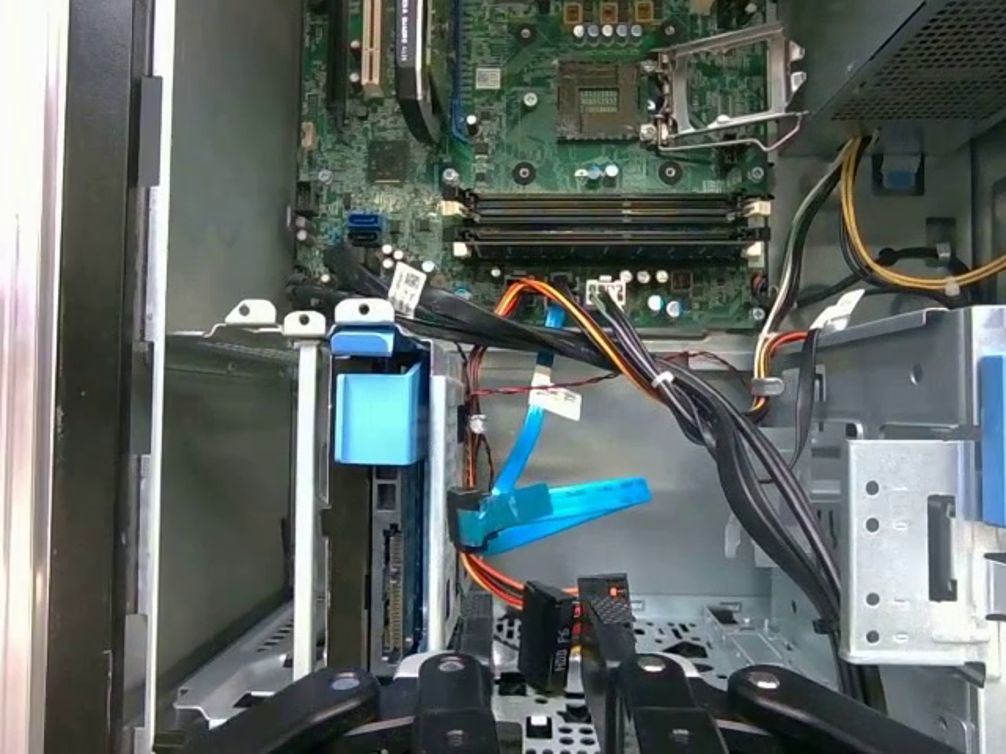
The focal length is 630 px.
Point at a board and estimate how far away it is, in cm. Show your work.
Location: (511, 54)
Opposite edges: (301, 150), (769, 169)
Apparent size = sqrt((769 - 301)^2 + (169 - 150)^2) = 468 px
Actual size: about 24.3 cm
Distance = focal length * actual size / apparent size = 630 * 24.3 / 468 = 32.7 cm
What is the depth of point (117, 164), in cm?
17.0
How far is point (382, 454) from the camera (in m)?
0.180
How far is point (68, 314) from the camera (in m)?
0.169
